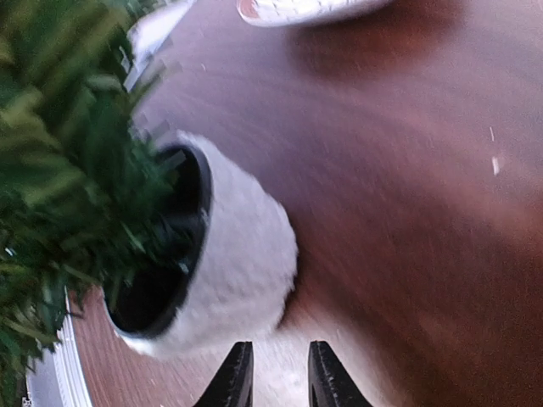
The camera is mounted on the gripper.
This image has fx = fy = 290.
Is it the point at x=305, y=338 or the point at x=37, y=287 that's closer to the camera? The point at x=37, y=287 is closer.
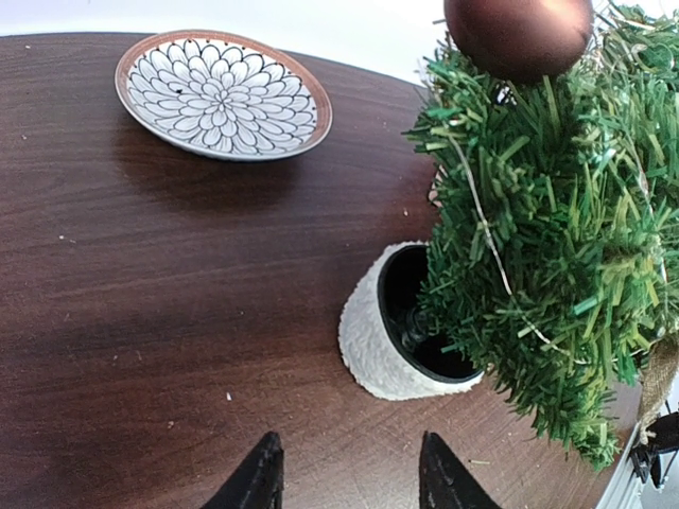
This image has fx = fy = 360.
Is it the point at x=123, y=347 or the point at x=202, y=65 that's closer to the camera? The point at x=123, y=347 is closer.
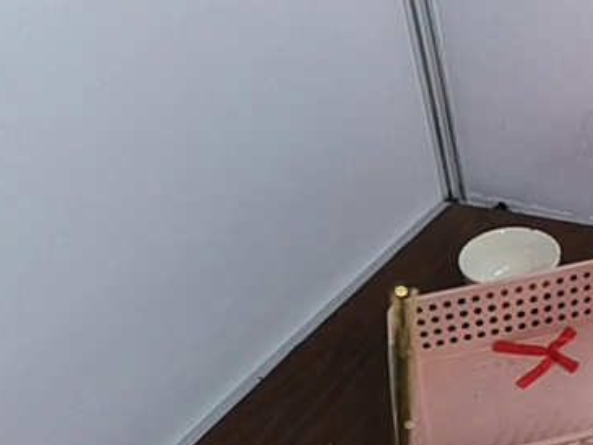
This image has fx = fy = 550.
Is it the point at x=226, y=226 or the point at x=57, y=176 that's closer to the camera? The point at x=57, y=176 is closer.
